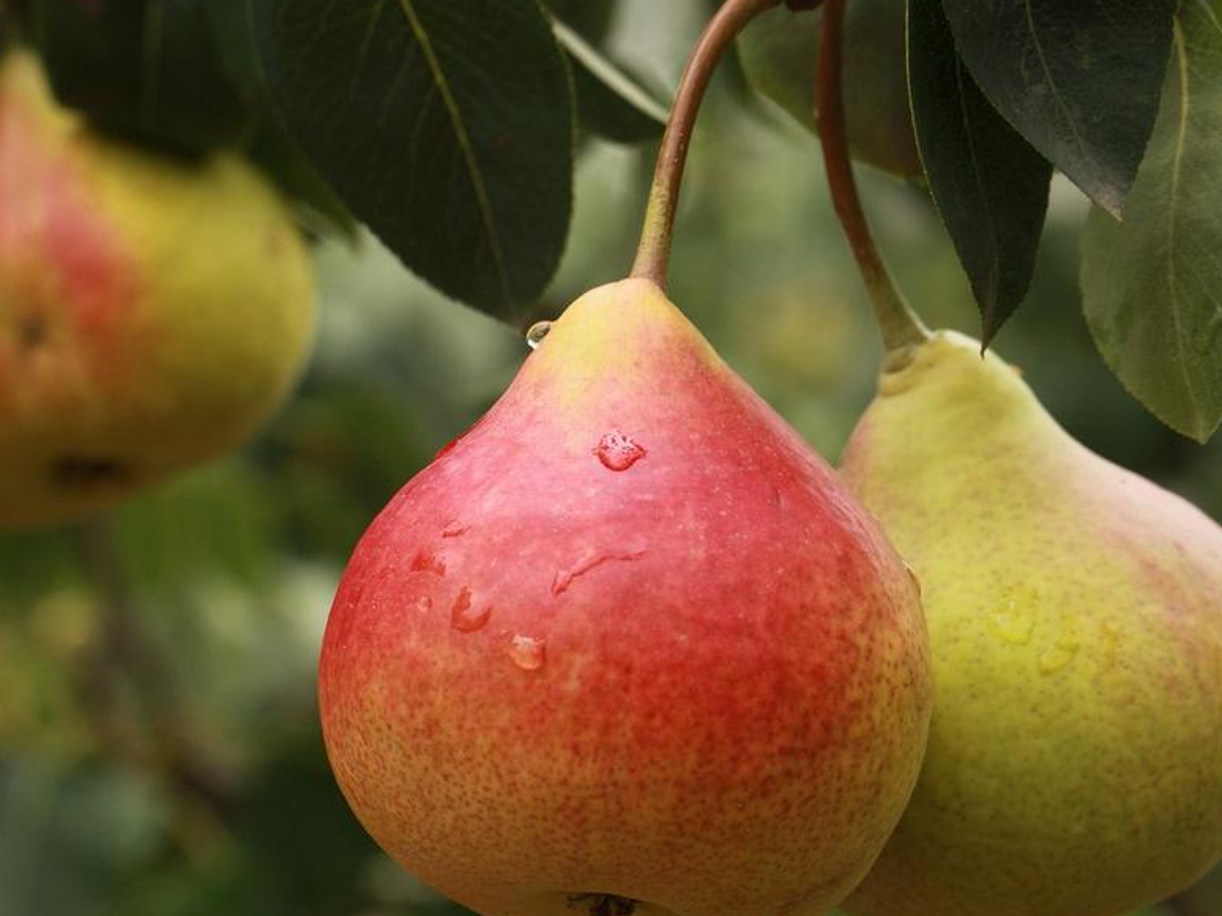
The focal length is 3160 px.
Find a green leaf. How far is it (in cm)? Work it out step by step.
Position in the image: (1194, 235)
Opposite edges: (1162, 421), (1203, 2)
Size in pixels = √((1203 − 1162)² + (421 − 2)²) = 421 px
Real size ≈ 5.7 cm
Distance = focal length × real size / size in pixels = 3160 × 5.7 / 421 = 42.8 cm
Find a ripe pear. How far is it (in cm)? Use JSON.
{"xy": [626, 656], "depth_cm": 36.1}
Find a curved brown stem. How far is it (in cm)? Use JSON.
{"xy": [844, 171], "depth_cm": 43.1}
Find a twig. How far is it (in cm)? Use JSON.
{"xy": [691, 89], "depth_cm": 39.9}
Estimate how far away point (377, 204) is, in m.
0.456
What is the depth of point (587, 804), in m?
0.363
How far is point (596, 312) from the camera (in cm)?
39.8
